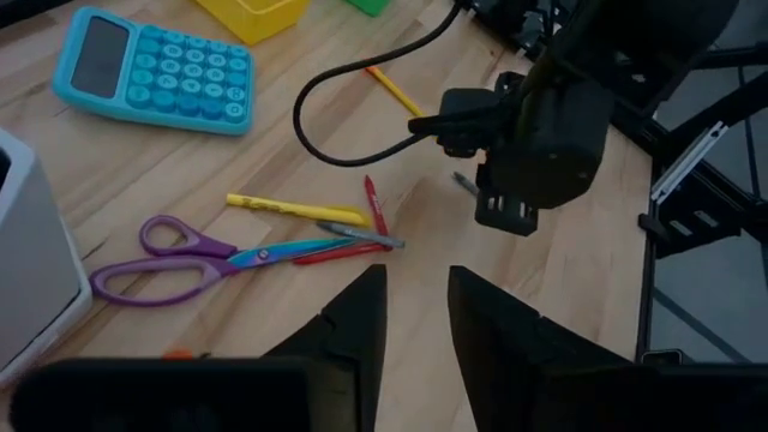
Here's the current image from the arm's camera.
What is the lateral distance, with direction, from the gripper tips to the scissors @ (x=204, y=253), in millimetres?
Left by 160 millimetres
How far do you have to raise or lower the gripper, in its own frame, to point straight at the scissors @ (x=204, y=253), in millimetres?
Down by 79 millimetres
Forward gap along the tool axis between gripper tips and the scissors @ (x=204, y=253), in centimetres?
Roughly 19.1 centimetres
